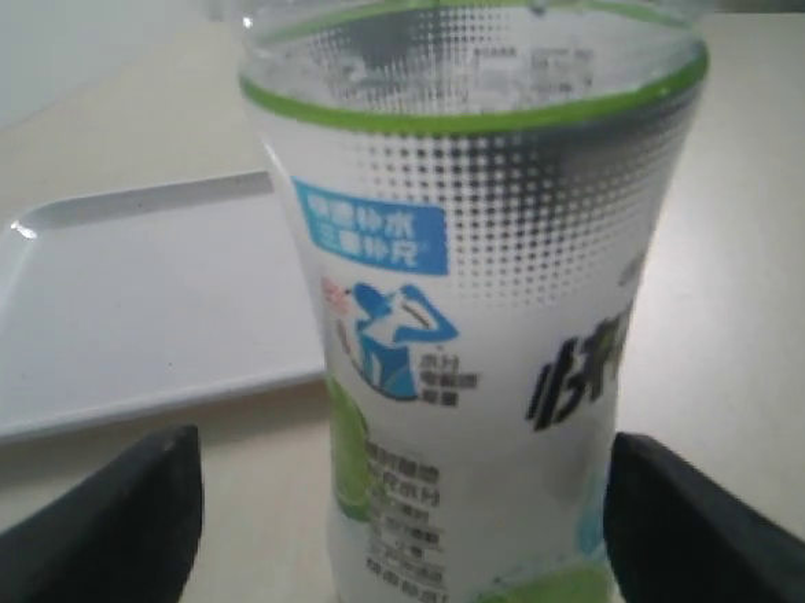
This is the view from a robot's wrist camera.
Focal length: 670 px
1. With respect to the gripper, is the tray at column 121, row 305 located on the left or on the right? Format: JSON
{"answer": "left"}
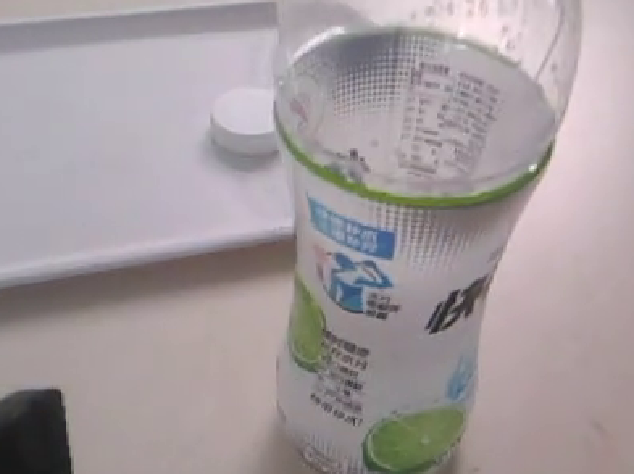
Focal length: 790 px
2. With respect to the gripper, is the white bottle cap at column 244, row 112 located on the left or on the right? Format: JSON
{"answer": "left"}
